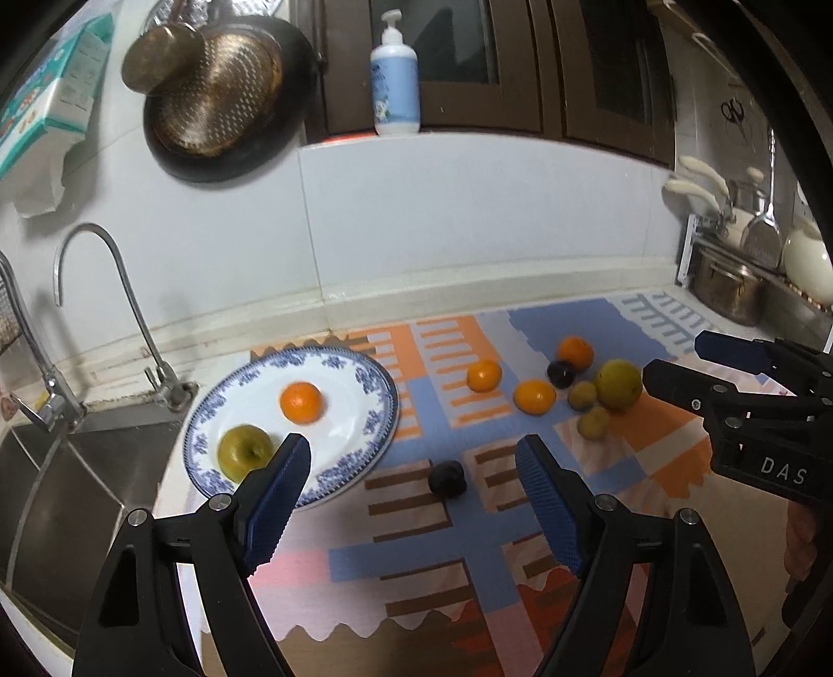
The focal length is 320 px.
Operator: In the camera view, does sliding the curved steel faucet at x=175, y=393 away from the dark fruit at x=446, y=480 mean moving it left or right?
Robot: left
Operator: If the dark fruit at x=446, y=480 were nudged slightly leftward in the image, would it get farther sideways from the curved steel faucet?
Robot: no
